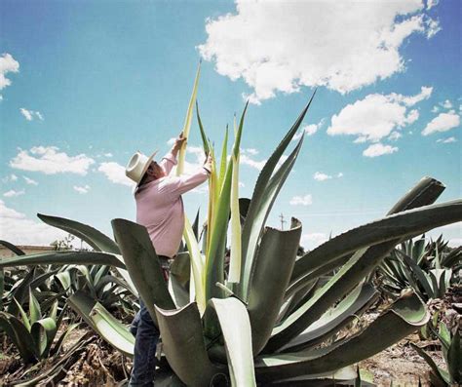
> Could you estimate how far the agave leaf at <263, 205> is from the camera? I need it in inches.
164.0 in from the camera.
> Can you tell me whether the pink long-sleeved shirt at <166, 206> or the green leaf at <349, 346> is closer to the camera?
The green leaf is closest.
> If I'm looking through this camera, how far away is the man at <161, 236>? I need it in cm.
The camera is 429.2 cm from the man at <161, 236>.
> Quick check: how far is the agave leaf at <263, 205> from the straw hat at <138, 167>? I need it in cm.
Roughly 104.7 cm.
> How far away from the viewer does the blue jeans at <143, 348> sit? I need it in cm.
386.2 cm or so.
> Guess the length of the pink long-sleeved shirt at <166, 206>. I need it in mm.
Looks like 747 mm.
